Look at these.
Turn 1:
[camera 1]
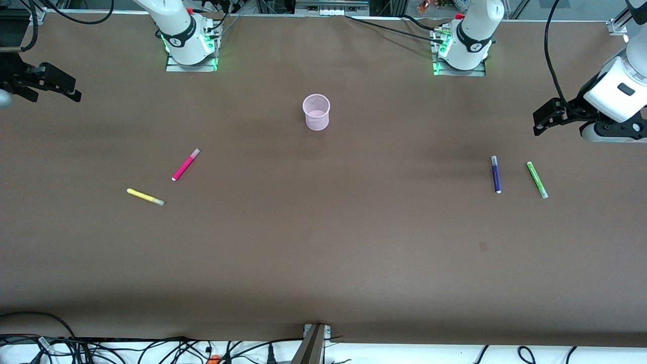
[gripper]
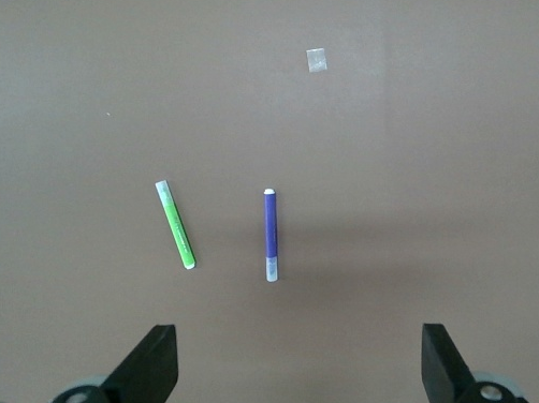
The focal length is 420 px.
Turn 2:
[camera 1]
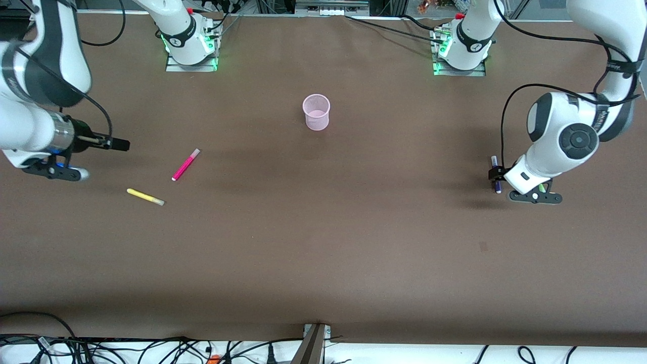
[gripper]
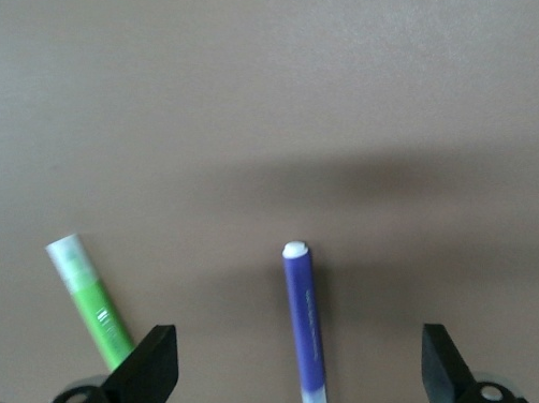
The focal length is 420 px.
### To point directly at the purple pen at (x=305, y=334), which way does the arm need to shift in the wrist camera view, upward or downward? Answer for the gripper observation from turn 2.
down

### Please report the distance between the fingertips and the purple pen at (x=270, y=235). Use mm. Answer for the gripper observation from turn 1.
431

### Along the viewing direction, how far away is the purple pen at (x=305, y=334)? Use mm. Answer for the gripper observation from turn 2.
256

